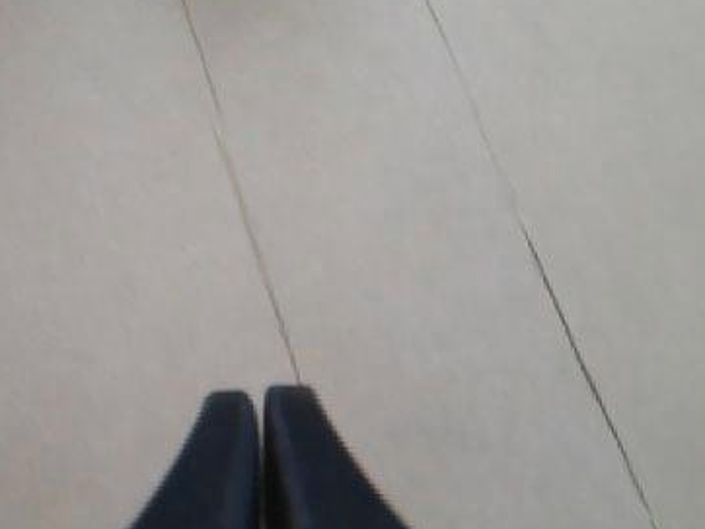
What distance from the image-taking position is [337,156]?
1.143 feet

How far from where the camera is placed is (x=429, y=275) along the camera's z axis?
34.2 centimetres

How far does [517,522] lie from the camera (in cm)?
31.9

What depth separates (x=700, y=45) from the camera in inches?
16.60

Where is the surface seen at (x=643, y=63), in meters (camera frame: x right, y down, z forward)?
(0.119, -0.083, 0.409)

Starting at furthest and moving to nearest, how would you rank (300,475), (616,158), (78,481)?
(616,158)
(78,481)
(300,475)

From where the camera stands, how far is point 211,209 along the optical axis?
12.83 inches

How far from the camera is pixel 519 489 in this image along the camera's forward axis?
323mm

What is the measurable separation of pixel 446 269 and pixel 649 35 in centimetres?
15.1

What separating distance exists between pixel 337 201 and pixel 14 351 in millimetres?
122

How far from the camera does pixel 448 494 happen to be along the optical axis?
31.5 centimetres

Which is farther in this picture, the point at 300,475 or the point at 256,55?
the point at 256,55

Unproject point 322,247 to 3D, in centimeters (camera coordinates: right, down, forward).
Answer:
(-1.0, -0.6, 33.3)

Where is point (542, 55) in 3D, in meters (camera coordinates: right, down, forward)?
(0.076, -0.085, 0.395)

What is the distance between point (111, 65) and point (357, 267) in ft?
0.371

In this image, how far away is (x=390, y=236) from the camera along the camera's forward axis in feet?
1.125

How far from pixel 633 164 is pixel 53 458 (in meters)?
0.243

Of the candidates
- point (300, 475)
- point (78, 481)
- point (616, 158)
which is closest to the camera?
point (300, 475)

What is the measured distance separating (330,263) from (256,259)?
0.085 feet

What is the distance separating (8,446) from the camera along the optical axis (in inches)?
11.00

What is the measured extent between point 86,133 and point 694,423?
23.2 centimetres

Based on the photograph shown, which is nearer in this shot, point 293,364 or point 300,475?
point 300,475
